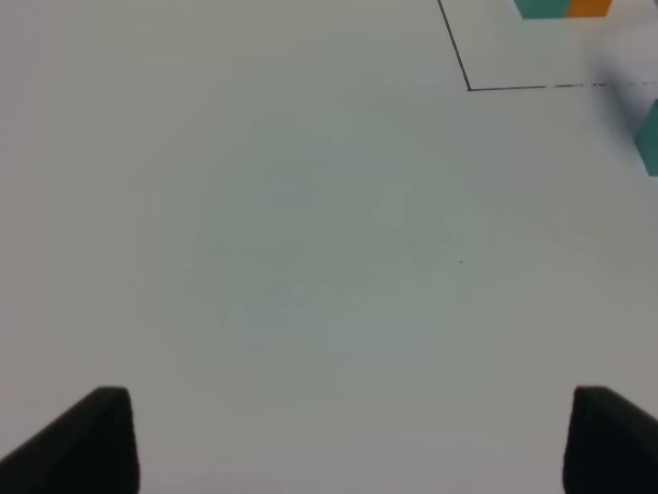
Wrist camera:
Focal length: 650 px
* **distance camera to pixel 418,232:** 445 mm
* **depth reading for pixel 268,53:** 561 mm
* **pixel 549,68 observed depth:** 564 mm
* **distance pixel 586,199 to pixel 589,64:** 164 mm
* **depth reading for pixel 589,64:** 569 mm
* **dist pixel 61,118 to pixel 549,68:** 399 mm
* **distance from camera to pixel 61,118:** 500 mm
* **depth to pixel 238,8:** 600 mm
